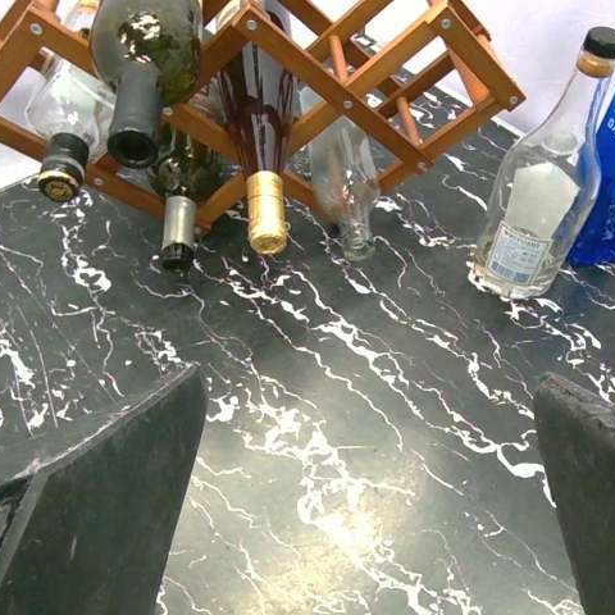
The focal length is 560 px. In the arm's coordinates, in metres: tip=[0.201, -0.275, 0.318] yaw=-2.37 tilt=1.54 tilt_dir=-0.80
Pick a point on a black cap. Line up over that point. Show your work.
Black cap: at (605, 41)
Spot straight below the gripper: (327, 604)
Offset right in the picture ≈ 0.170 m
Offset up in the picture ≈ 0.309 m
Picture right, in the arm's axes = (cos(yaw), sin(yaw)) = (cos(-2.37), sin(-2.37)) = (-0.717, -0.697)
Picture up, in the arm's axes = (-sin(yaw), cos(yaw)) = (0.697, -0.717)
Move = offset right × picture right + offset up × picture up = 0.170 × (-0.717, -0.697) + 0.309 × (0.697, -0.717) = (0.093, -0.340) m
Target = tip + move = (0.201, -0.275) + (0.093, -0.340) = (0.294, -0.615) m
Distance to move = √(0.093² + (-0.340)²) = 0.352 m
Lined up before moving (within 0.02 m)? 0.352 ≥ 0.02, so no
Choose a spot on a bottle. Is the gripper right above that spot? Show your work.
Bottle: at (549, 173)
Spot straight below the gripper: (327, 604)
Offset right in the picture ≈ 0.163 m
Offset up in the picture ≈ 0.296 m
Picture right, in the arm's axes = (cos(yaw), sin(yaw)) = (cos(-2.37), sin(-2.37)) = (-0.717, -0.697)
Picture up, in the arm's axes = (-sin(yaw), cos(yaw)) = (0.697, -0.717)
Move = offset right × picture right + offset up × picture up = 0.163 × (-0.717, -0.697) + 0.296 × (0.697, -0.717) = (0.089, -0.326) m
Target = tip + move = (0.201, -0.275) + (0.089, -0.326) = (0.290, -0.601) m
Distance to move = √(0.089² + (-0.326)²) = 0.338 m
Lined up (within 0.02 m)? 0.338 ≥ 0.02, so no
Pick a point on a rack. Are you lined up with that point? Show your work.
Rack: at (31, 35)
Spot straight below the gripper: (327, 604)
Offset right in the picture ≈ -0.240 m
Offset up in the picture ≈ 0.327 m
Picture right, in the arm's axes = (cos(yaw), sin(yaw)) = (cos(-2.37), sin(-2.37)) = (-0.717, -0.697)
Picture up, in the arm's axes = (-sin(yaw), cos(yaw)) = (0.697, -0.717)
Move = offset right × picture right + offset up × picture up = -0.240 × (-0.717, -0.697) + 0.327 × (0.697, -0.717) = (0.400, -0.067) m
Target = tip + move = (0.201, -0.275) + (0.400, -0.067) = (0.601, -0.342) m
Distance to move = √(0.400² + (-0.067)²) = 0.406 m
Lined up (within 0.02 m)? 0.406 ≥ 0.02, so no
